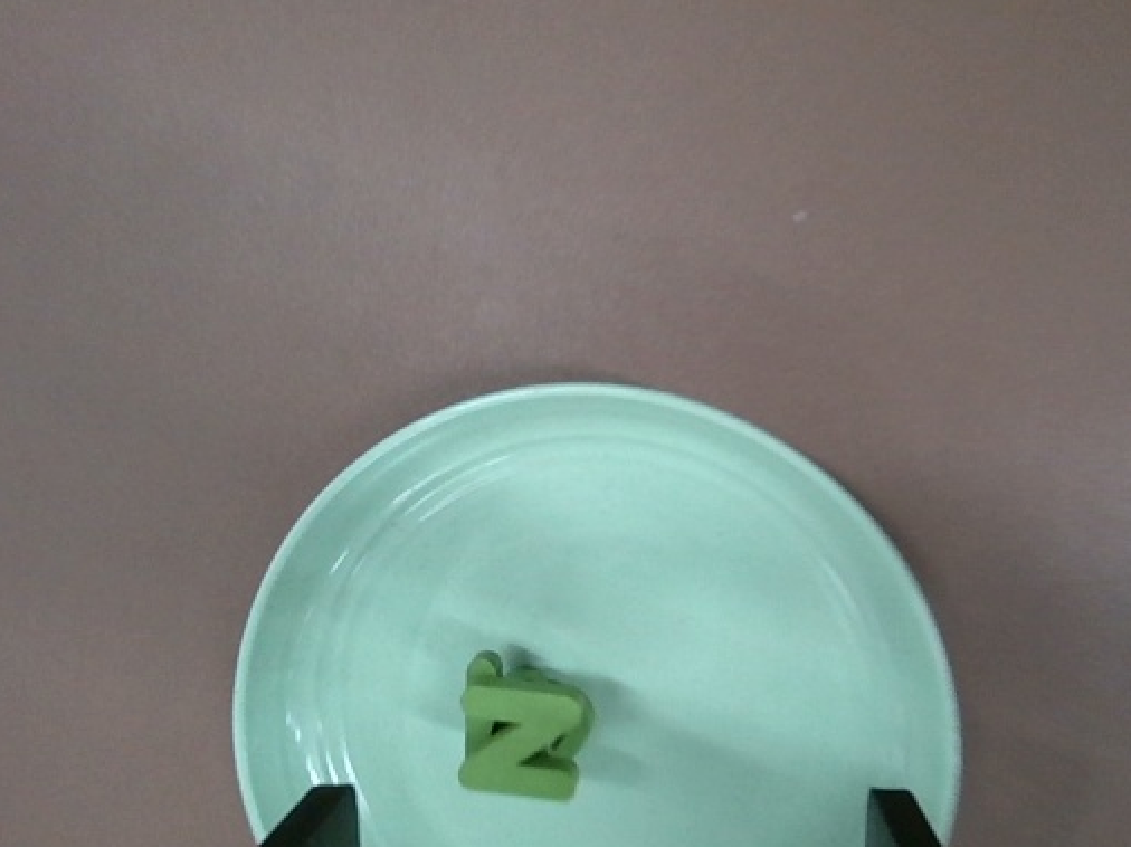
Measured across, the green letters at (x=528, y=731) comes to 3.4 cm.
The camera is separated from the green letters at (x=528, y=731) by 24.1 cm.
